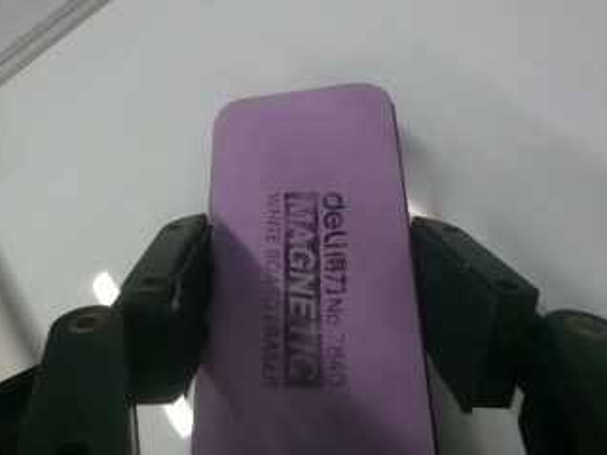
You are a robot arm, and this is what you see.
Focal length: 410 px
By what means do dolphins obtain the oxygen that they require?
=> Dolphins surface to breathe air into their lungs through a blowhole.
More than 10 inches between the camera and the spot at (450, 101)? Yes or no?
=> No.
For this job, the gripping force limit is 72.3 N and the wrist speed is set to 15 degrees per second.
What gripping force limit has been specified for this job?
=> 72.3 N
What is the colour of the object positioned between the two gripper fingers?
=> The object between the gripper fingers is purple.
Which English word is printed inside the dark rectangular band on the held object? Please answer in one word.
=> Magnetic
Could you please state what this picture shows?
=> The picture shows a purple magnetic whiteboard eraser between two dark gripper fingers, against a smooth, pale surface.
